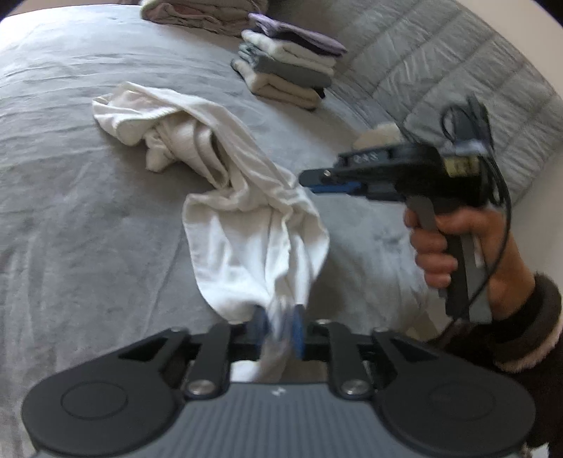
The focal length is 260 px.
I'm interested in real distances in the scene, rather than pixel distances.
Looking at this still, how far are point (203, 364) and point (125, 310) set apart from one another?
0.344 feet

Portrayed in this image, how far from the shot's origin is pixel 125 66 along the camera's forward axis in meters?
0.33

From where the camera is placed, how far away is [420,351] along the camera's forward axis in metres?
0.08

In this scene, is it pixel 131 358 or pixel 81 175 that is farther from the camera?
pixel 81 175

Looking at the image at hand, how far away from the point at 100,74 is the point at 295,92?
0.40 meters

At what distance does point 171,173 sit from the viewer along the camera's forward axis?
0.775 feet

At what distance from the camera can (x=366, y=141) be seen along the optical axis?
1.758ft

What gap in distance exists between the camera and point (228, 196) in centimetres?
21.4

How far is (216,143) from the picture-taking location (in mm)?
225

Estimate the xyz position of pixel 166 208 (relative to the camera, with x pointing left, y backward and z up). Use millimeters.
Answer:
(96, -210, 34)

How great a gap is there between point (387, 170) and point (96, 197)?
23.5 centimetres

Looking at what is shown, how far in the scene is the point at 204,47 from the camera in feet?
1.83

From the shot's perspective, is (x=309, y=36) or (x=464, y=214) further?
(x=309, y=36)

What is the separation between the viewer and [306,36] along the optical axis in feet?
1.35

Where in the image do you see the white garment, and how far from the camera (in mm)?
(246, 218), 212 mm

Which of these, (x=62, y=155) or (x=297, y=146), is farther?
(x=297, y=146)

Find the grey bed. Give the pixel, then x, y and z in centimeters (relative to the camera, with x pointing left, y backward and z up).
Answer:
[87, 211], at (15.2, -16.9, 2.9)

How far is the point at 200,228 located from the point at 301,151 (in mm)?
263

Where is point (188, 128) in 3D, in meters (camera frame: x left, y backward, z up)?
(0.081, -0.211, 0.108)
